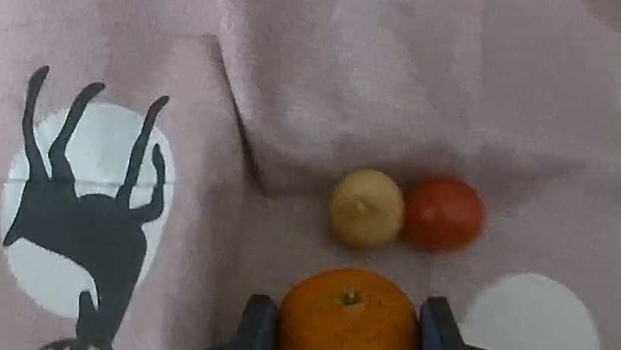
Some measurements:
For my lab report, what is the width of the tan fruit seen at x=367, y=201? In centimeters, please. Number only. 2.5
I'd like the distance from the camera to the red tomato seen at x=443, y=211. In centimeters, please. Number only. 15.4
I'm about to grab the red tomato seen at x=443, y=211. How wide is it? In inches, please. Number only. 1.1
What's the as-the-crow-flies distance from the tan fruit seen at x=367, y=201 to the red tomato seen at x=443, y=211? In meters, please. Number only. 0.026
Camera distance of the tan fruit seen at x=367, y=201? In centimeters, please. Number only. 14.9
